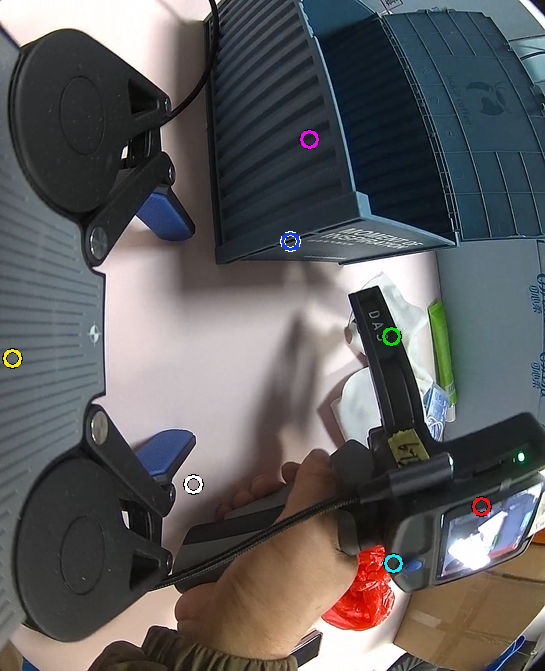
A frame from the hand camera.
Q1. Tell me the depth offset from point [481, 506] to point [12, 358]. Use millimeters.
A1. -38mm

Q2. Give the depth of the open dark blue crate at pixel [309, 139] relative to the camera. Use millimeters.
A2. 101mm

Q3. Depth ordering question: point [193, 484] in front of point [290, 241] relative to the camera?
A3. no

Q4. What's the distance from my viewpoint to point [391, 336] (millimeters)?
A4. 146mm

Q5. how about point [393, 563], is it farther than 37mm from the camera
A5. yes

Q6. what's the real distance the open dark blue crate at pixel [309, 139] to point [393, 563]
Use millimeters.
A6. 165mm

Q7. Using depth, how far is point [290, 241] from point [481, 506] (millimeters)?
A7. 126mm

